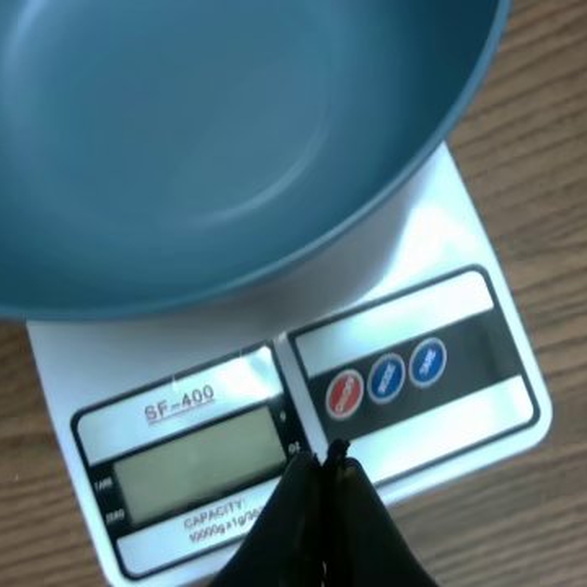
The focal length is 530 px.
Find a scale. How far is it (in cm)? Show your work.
Location: (369, 351)
Edges: (67, 467), (506, 288)
Span in the image = √((506 − 67)² + (467 − 288)²) = 474 px
True span ≈ 15.2 cm
Depth = focal length × true span ÷ span in the image = 530 × 15.2 ÷ 474 = 17.0 cm
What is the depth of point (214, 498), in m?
0.17
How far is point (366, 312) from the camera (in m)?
0.17
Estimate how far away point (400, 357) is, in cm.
17.1
